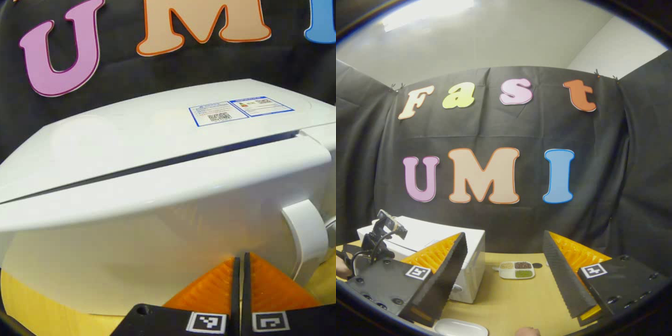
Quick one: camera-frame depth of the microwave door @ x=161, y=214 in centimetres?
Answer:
About 10.2 centimetres
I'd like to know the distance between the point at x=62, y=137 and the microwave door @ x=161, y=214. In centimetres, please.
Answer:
About 18.7 centimetres
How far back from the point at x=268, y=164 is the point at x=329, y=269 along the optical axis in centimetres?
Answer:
About 11.3 centimetres
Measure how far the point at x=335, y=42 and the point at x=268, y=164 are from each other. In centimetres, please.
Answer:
About 66.2 centimetres
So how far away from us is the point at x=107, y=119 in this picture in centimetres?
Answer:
About 23.6 centimetres
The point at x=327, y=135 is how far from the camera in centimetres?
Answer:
About 11.0 centimetres
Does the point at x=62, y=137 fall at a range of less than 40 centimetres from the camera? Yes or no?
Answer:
Yes
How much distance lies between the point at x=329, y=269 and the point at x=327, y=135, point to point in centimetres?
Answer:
About 26.0 centimetres
